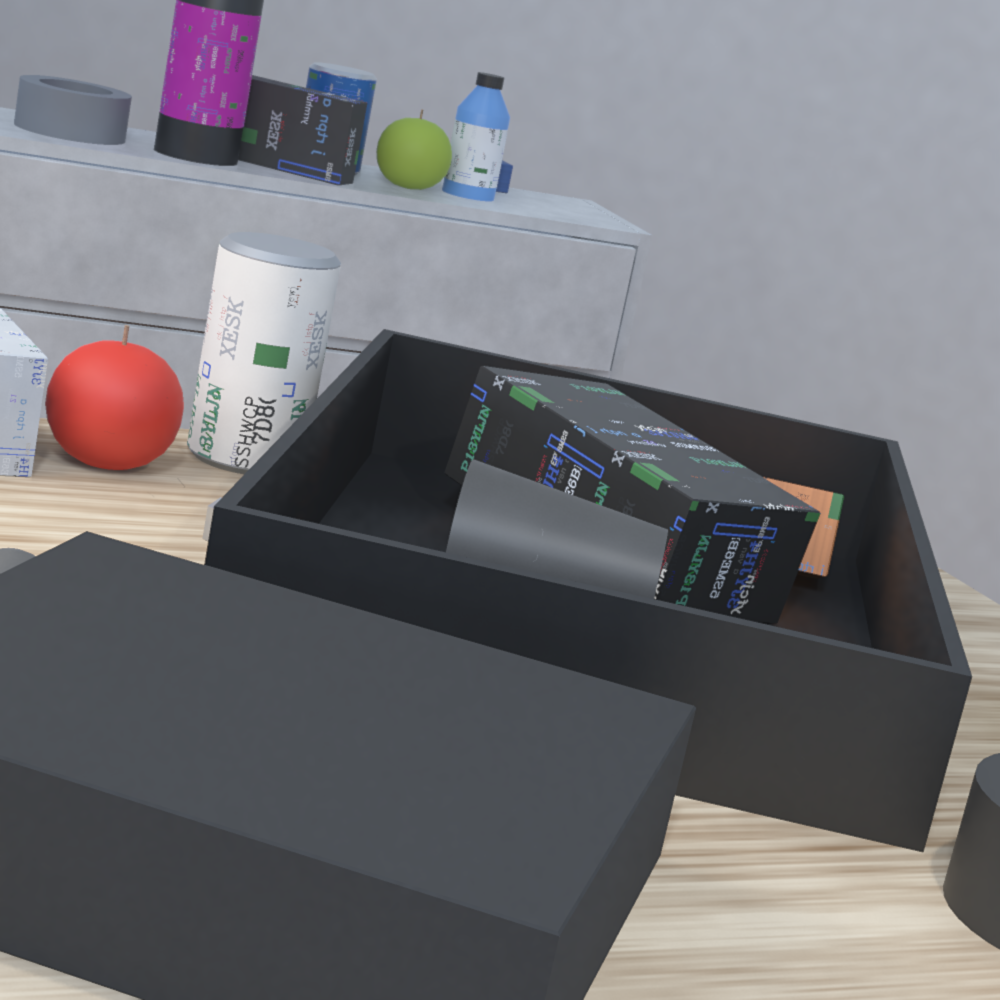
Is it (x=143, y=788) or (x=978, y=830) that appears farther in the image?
(x=978, y=830)

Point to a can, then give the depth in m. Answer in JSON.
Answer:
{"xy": [260, 345], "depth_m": 1.105}

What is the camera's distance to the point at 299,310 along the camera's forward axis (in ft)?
3.623

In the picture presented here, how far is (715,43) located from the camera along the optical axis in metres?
3.391

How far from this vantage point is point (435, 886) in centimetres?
57.2

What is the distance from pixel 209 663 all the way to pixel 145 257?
1.482 metres

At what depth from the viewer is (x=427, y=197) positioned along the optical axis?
2230mm

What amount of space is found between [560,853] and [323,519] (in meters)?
0.483

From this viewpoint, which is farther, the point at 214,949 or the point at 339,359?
the point at 339,359

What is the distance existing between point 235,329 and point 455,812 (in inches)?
21.02

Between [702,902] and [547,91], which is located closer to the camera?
[702,902]

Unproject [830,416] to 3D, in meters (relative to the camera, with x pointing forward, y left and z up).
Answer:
(3.401, -0.539, 0.136)

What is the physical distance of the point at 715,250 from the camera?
135.71 inches

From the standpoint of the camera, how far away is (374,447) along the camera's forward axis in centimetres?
120.9

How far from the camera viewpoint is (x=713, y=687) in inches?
31.87

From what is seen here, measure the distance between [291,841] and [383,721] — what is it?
0.101 meters

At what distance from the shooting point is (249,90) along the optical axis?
216.4 centimetres

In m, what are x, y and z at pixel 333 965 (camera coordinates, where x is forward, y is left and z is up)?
(0.581, 0.046, -0.130)
